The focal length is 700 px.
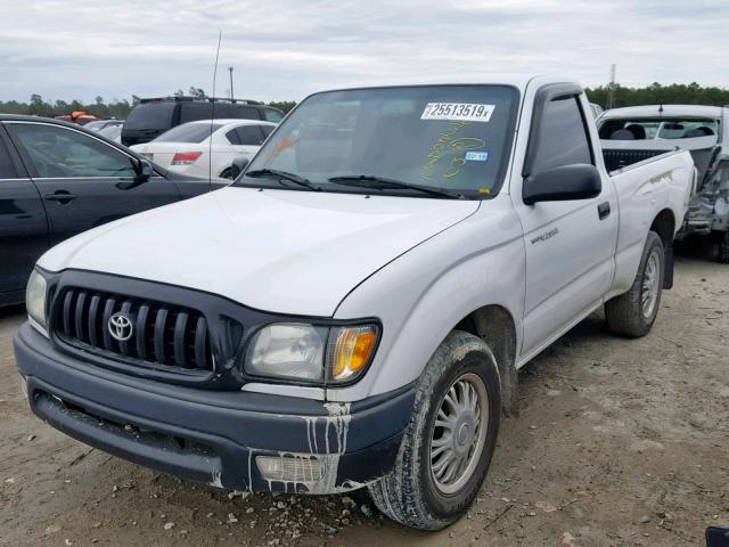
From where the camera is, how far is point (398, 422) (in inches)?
90.0

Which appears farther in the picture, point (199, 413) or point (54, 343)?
point (54, 343)

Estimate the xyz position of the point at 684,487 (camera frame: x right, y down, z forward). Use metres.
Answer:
(1.42, 0.95, 3.10)

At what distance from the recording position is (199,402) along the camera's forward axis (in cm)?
224

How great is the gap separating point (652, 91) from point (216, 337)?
37.9 meters

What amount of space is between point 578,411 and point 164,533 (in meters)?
2.30

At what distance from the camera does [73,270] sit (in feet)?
8.79

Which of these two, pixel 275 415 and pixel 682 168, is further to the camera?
pixel 682 168

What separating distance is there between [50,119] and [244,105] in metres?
7.97

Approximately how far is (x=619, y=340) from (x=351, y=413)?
349 centimetres

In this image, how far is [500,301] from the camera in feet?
9.64

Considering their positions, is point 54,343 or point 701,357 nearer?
point 54,343

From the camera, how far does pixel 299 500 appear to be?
2.99 metres

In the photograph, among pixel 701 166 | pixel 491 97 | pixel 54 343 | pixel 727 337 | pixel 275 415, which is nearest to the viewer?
pixel 275 415

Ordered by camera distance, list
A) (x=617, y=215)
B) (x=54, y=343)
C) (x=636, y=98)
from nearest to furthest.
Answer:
(x=54, y=343), (x=617, y=215), (x=636, y=98)

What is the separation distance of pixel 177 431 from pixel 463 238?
1280 mm

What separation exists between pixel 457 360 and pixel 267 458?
2.57 feet

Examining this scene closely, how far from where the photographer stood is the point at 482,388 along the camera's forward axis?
2.85 meters

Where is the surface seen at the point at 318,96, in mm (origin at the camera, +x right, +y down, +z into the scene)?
(-280, -1074, 4223)

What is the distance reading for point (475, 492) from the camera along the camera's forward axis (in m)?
2.89

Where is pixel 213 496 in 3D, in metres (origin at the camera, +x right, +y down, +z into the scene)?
(-0.66, 0.97, 3.04)

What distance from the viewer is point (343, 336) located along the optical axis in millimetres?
2207

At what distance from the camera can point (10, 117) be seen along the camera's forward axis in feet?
18.3
